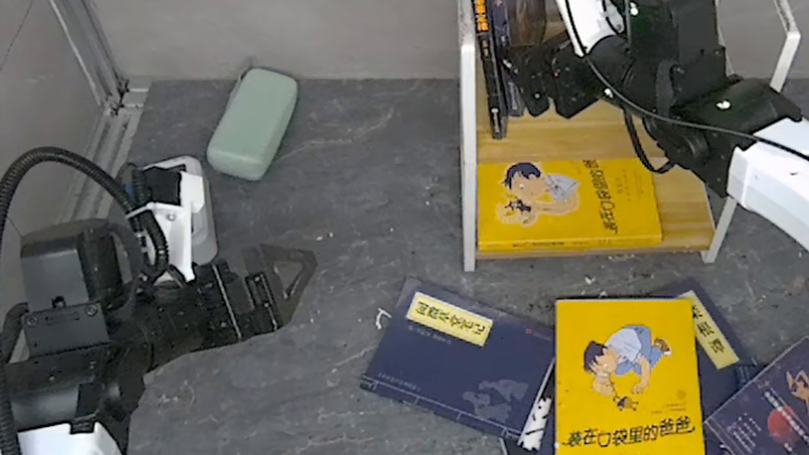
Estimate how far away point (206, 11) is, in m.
1.19
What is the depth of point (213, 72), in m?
1.26
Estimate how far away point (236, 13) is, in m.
1.19
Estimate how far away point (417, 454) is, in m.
0.90
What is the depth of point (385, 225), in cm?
108.3
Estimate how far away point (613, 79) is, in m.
0.74
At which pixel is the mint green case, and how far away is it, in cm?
(248, 135), 113.1 cm
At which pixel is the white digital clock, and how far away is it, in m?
(174, 204), 0.688 m
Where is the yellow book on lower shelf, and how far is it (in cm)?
(569, 202), 104.6 cm
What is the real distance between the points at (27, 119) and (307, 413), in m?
0.52
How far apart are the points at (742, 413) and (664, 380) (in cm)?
8.1
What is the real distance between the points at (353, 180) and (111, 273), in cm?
52.8
